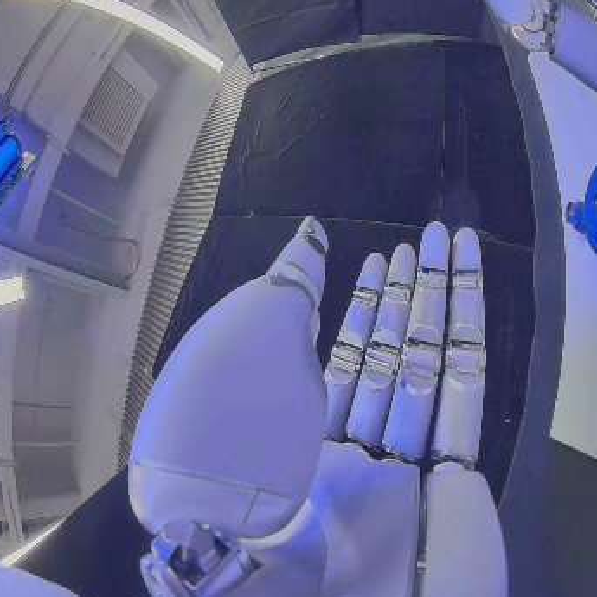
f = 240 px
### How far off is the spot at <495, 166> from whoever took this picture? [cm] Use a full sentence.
In camera coordinates, the spot at <495, 166> has a depth of 56.0cm.

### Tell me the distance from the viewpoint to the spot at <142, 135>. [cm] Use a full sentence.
The distance from the camera to the spot at <142, 135> is 166.6cm.

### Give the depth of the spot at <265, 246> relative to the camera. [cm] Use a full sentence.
The distance between the lens and the spot at <265, 246> is 92.8cm.

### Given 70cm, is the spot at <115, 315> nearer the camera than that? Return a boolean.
false

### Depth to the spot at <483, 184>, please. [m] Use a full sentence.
The distance between the lens and the spot at <483, 184> is 0.578m.

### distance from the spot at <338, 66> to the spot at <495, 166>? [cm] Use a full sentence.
Taking depth into account, the spot at <338, 66> and the spot at <495, 166> are 83.1cm apart.

